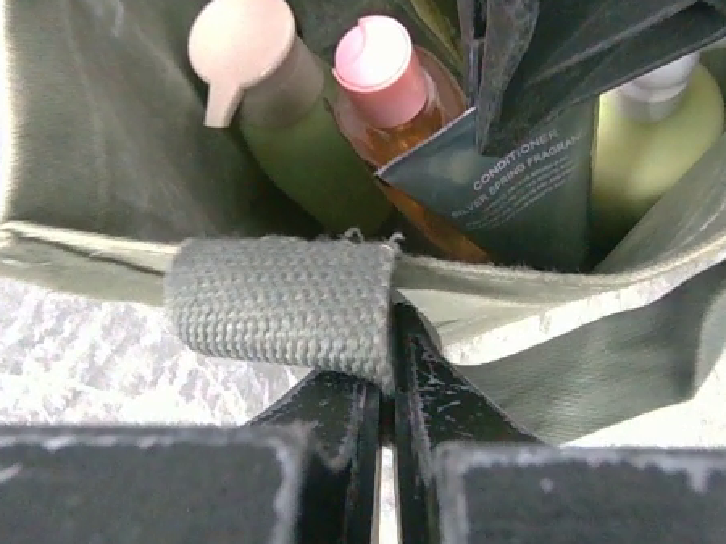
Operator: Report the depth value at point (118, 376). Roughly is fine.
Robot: approx. 451 millimetres
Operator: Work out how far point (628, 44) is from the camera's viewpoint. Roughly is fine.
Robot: approx. 156 millimetres
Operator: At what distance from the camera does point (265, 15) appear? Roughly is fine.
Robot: approx. 261 millimetres
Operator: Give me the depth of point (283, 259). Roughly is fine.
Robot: approx. 111 millimetres
